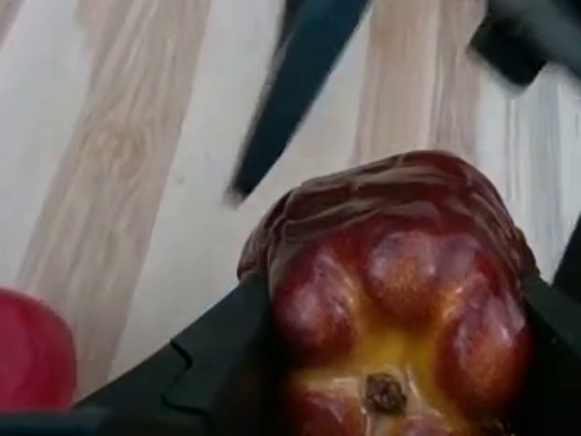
Query: Is the spot at pixel (487, 255) located more distant from the camera compared to the spot at pixel (35, 286)? Answer yes or no.
Result: no
Query: Length of the straight line joining the spot at pixel (366, 275) and the spot at pixel (487, 255)? Answer in a sentence.
Result: In the real scene, the spot at pixel (366, 275) and the spot at pixel (487, 255) are separated by 18 mm, point to point.
Query: Tell me the distance from the viewpoint to the spot at pixel (527, 283). Answer in a sentence.
Result: From the viewpoint of this photo, the spot at pixel (527, 283) is 96 mm away.
Query: What's the distance to the spot at pixel (151, 216) from the camera position? Answer in a sentence.
Result: Looking through the camera, the spot at pixel (151, 216) is about 273 mm away.
Query: the depth at the spot at pixel (366, 275)? Answer in a sentence.
Result: The camera is separated from the spot at pixel (366, 275) by 85 mm.
Query: Say whether the spot at pixel (402, 85) is located less than 100 mm from the camera that shot this. Answer yes or no.
Result: no
Query: Estimate how far the spot at pixel (89, 40) lies from the spot at pixel (151, 216) in the physical scene. Answer in a sentence.
Result: The spot at pixel (151, 216) and the spot at pixel (89, 40) are 97 mm apart.
Query: At what distance from the camera does the spot at pixel (89, 40) appear? Answer in a sentence.
Result: As far as I can tell, the spot at pixel (89, 40) is 296 mm from the camera.
